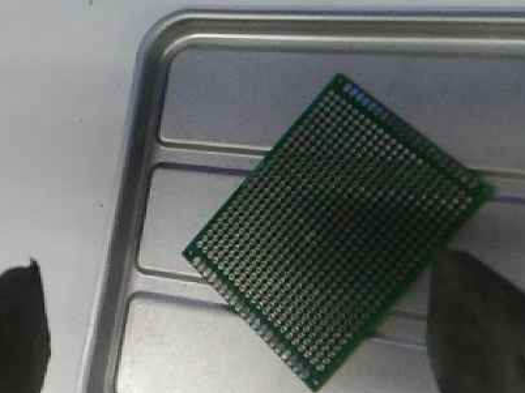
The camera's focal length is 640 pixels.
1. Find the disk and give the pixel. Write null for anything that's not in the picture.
null
2. Point to a green perforated circuit board, then give the depth in centimeters. Write null for anything that's not in the picture.
column 340, row 225, 20.4 cm
3. How far left or right of the fingertips is the silver-grey metal tray at pixel column 126, row 265? Write null for anything that's not in the picture.
3.8 cm left
